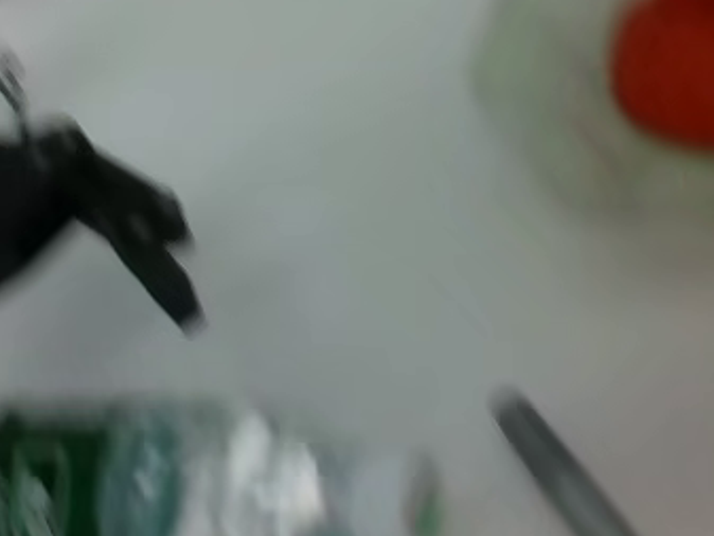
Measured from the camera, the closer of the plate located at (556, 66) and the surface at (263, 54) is the plate located at (556, 66).
